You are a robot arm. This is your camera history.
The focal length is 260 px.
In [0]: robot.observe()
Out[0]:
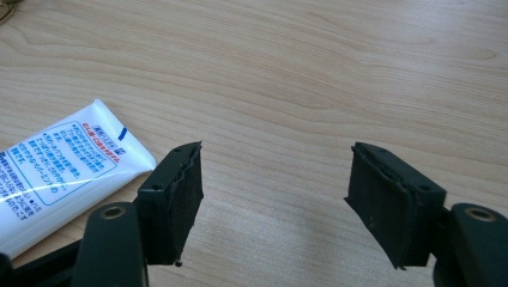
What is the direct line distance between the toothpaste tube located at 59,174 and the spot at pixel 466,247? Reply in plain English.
Straight-line distance, the toothpaste tube located at 59,174 to the spot at pixel 466,247: 5.7 inches.

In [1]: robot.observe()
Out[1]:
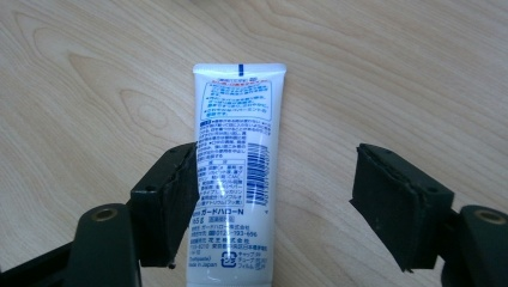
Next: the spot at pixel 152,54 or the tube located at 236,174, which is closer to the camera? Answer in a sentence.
Between the spot at pixel 152,54 and the tube located at 236,174, the one more in the foreground is the tube located at 236,174.

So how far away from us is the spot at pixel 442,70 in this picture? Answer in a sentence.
The distance from the camera to the spot at pixel 442,70 is 6.8 inches.

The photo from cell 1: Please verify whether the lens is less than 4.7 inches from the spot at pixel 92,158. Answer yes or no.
no

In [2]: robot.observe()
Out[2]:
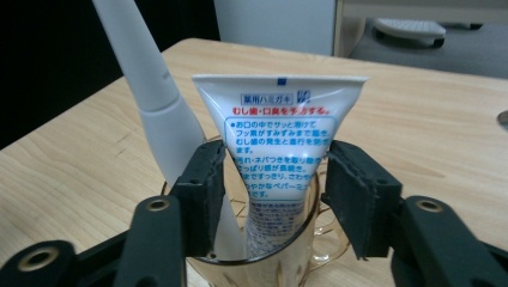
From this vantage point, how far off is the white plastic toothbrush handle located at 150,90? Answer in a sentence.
Measured from the camera, the white plastic toothbrush handle located at 150,90 is 3.9 inches away.

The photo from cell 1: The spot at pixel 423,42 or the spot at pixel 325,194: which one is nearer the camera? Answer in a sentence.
From the camera's viewpoint, the closer of the spot at pixel 423,42 and the spot at pixel 325,194 is the spot at pixel 325,194.

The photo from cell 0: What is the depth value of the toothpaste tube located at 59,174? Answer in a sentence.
The toothpaste tube located at 59,174 has a depth from the camera of 4.6 inches.

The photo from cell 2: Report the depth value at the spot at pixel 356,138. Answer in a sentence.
As far as I can tell, the spot at pixel 356,138 is 10.9 inches from the camera.

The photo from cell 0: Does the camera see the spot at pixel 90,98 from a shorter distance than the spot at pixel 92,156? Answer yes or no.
no

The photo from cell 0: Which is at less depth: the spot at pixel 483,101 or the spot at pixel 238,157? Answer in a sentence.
Comparing the spot at pixel 483,101 and the spot at pixel 238,157, the smaller distance from the camera belongs to the spot at pixel 238,157.

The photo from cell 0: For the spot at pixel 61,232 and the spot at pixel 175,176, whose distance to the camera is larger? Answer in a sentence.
Comparing the spot at pixel 61,232 with the spot at pixel 175,176, the object at greater depth is the spot at pixel 61,232.

